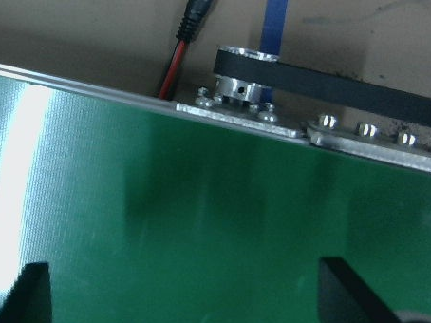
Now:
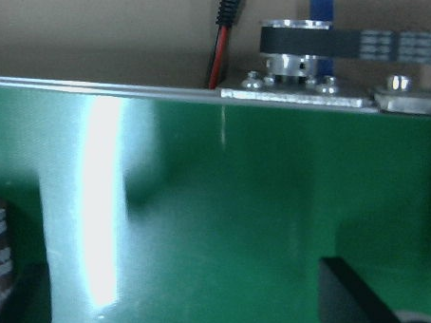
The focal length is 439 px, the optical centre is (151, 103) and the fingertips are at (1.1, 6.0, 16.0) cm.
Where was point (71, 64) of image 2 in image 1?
[28, 51]
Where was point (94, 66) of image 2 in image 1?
[52, 57]
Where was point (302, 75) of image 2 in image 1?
[247, 100]
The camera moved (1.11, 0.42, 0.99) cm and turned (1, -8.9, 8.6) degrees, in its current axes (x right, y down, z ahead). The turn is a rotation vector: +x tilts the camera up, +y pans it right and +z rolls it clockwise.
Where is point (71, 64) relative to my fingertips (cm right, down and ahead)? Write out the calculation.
Match in image 1: (28, 51)
Lens distortion: small
Without the rotation = (28, 51) rotated by (-1, 8.9, -8.6) degrees = (93, 74)
Disparity in x = 93 - 71 = 22 px
Pixels from centre = 93 - 151 = -58 px
Depth = (focal length * move right - pixels from centre * move ahead) / disparity = (439 * 1.11 - (-58) * 0.99) / 22 = (487.29 - (-57.42)) / 22 = 544.71 / 22 = 24.8 cm
Right of the camera = (x - centre x) * depth / focal length = (71 - 151) * 24.8 / 439 = -4.5 cm
Down from the camera = (y - centre y) * depth / focal length = (64 - 103) * 24.8 / 439 = -2.2 cm
Offset = (right, down, depth) - fingertips = (-4.5, -2.2, 24.8) - (1.1, 6.0, 16.0) = (-5.6, -8.2, 8.8) cm
If I closed now, would that point be between the fingertips? no
